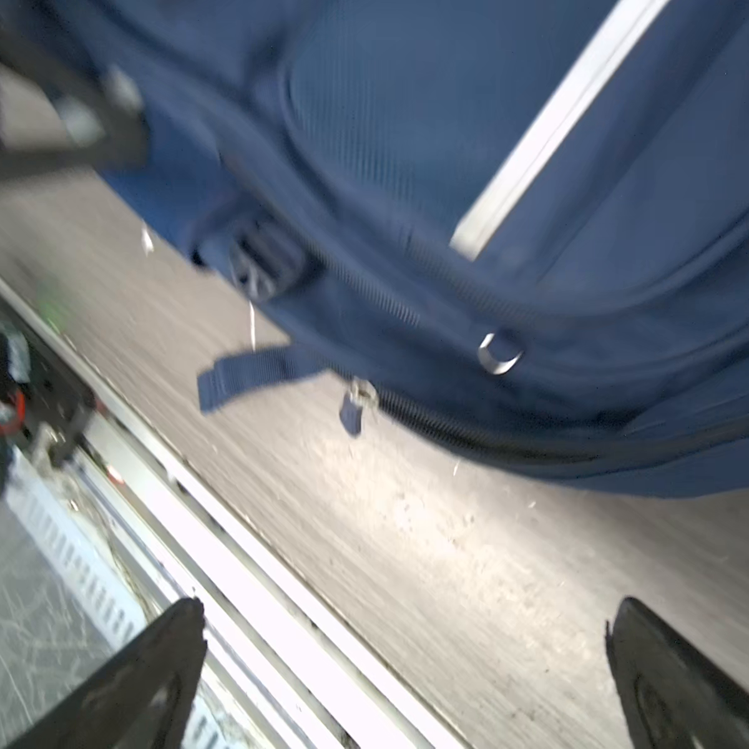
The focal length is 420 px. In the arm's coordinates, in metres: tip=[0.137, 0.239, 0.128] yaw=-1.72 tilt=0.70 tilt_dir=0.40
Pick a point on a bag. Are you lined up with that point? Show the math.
Bag: pixel (645, 240)
Where the gripper would land if lowered straight down: (510, 515)
Gap right in the picture ~ 0.054 m
Gap up in the picture ~ 0.084 m
Picture right, in the arm's axes = (cos(yaw), sin(yaw)) = (cos(-1.72), sin(-1.72)) = (-0.149, -0.989)
Picture up, in the arm's axes = (-sin(yaw), cos(yaw)) = (0.989, -0.149)
Move = gap right * picture right + gap up * picture up = 0.054 * (-0.149, -0.989) + 0.084 * (0.989, -0.149) = (0.075, -0.066) m
New position = tip + move = (0.137, 0.239) + (0.075, -0.066) = (0.212, 0.173) m
Distance to move = sqrt(0.075**2 + (-0.066)**2) = 0.100 m
Lined up (within 0.02 m)? 0.100 >= 0.02, so no
